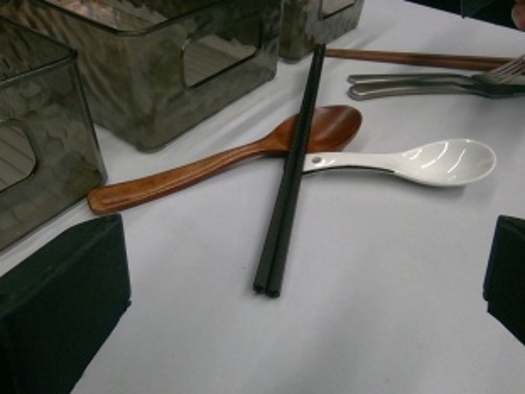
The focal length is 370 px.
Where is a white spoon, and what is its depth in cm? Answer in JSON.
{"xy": [451, 163], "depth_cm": 24.0}
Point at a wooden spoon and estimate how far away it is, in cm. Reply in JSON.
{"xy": [336, 119], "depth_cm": 25.3}
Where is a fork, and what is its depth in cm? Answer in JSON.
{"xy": [498, 76], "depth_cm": 35.7}
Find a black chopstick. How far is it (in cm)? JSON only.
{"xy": [272, 264], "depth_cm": 17.8}
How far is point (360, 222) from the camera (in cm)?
21.3
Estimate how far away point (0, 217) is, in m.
0.17
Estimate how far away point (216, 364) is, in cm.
15.0
